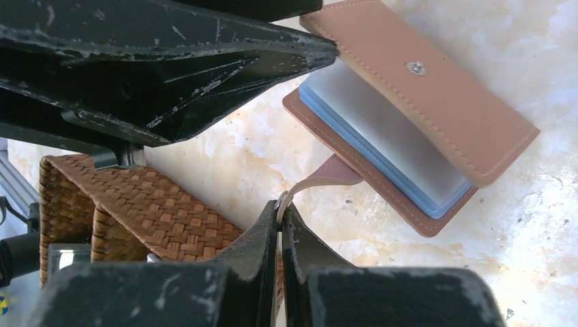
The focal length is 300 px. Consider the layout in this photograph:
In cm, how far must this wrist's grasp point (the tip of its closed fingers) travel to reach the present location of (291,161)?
8.1

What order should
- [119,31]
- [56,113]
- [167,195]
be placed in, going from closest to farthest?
[119,31] < [56,113] < [167,195]

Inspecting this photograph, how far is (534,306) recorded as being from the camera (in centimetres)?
15.5

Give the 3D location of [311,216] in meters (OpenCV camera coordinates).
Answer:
(0.017, 0.038, 0.223)

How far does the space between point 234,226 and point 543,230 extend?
0.220m

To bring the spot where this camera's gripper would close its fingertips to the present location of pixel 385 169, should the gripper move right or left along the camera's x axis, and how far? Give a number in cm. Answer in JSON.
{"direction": "right", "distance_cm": 5.2}

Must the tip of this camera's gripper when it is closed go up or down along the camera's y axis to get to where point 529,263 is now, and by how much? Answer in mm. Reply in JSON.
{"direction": "down", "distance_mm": 31}

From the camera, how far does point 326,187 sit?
213mm

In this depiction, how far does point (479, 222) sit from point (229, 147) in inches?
7.57

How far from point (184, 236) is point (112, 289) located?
21.1 cm

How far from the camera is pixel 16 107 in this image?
8.5 cm

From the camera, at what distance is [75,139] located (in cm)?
10.1

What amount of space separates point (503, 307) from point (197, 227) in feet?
0.700

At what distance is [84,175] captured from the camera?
0.269 metres

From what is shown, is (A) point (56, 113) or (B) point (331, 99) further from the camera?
(B) point (331, 99)

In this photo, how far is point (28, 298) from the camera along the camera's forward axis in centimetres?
61.9

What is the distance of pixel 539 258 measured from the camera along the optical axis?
151 millimetres

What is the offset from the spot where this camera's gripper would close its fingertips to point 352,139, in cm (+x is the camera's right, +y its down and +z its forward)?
(3.6, -3.4, 0.3)

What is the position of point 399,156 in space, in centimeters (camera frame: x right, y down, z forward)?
(5.5, -0.5, 14.5)

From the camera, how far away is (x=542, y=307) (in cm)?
15.3

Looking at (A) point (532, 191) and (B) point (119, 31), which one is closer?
(B) point (119, 31)

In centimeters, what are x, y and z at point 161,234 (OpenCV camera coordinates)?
(-9.6, 5.2, 22.2)

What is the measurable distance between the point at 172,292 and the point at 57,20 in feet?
0.212

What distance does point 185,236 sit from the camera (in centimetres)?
22.8

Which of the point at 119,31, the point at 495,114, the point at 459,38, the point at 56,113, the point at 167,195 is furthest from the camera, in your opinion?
the point at 167,195

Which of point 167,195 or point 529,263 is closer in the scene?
point 529,263
